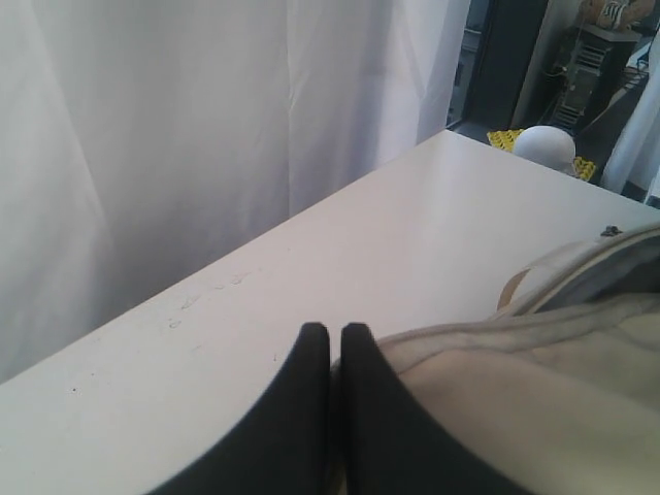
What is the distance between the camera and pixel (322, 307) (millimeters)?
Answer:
Roughly 437 mm.
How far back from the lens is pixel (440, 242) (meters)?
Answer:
Roughly 0.521 m.
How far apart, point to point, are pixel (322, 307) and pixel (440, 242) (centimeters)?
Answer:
The distance is about 15.6 cm.
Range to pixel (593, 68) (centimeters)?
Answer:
210.8 cm from the camera.
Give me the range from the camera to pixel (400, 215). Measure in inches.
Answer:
22.1 in, roughly.
